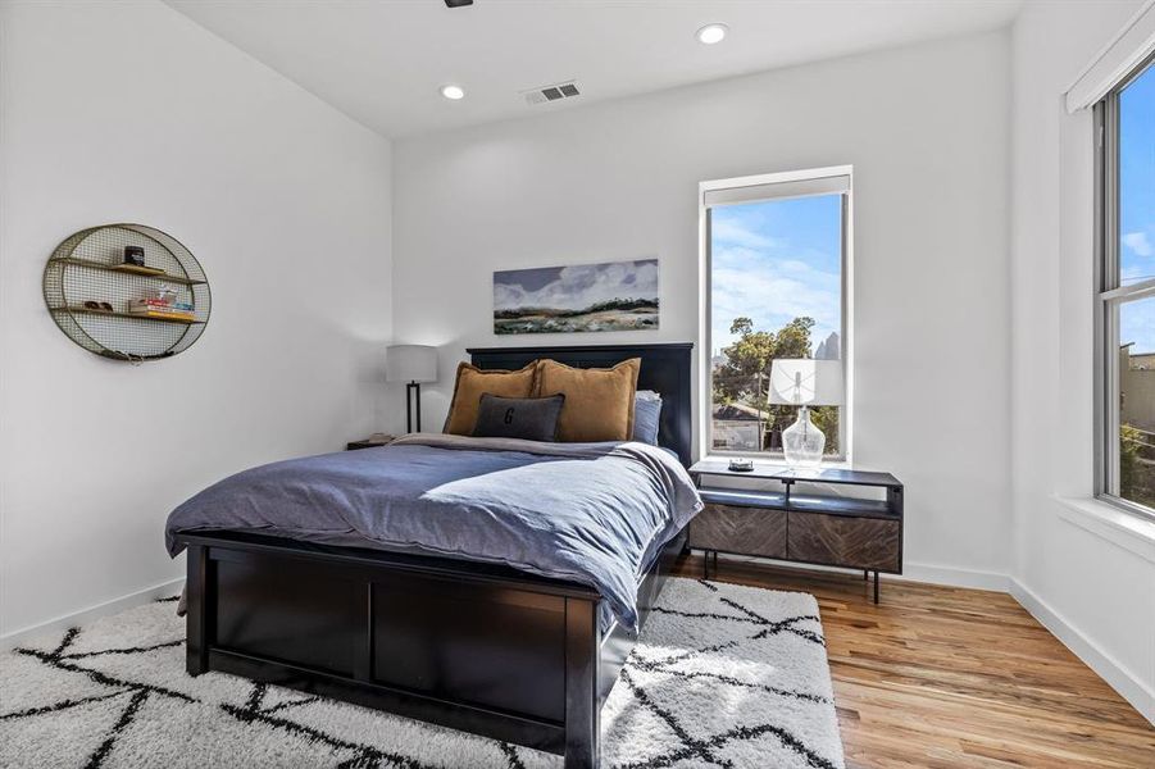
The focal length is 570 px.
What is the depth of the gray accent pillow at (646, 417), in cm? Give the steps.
Edge pixels: (649, 390), (645, 443)
Physical span ≈ 31.2 cm
Span in the image = √((649 - 645)² + (443 - 390)²) = 53 px
Depth = focal length × physical span / span in the image = 570 × 31.2 / 53 = 335.5 cm
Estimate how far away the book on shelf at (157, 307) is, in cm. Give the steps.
Edge pixels: (128, 305), (191, 306)
Physical span ≈ 29.7 cm
Span in the image = √((191 - 128)² + (306 - 305)²) = 63 px
Depth = focal length × physical span / span in the image = 570 × 29.7 / 63 = 268.7 cm
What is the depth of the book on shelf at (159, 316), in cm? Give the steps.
Edge pixels: (129, 313), (196, 318)
Physical span ≈ 32.6 cm
Span in the image = √((196 - 129)² + (318 - 313)²) = 67 px
Depth = focal length × physical span / span in the image = 570 × 32.6 / 67 = 277.3 cm
